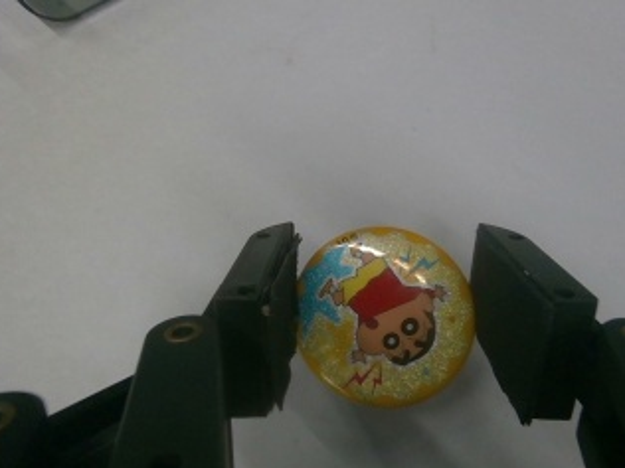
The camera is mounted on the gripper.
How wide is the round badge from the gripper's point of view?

Approximately 36 millimetres

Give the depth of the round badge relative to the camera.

Approximately 86 millimetres

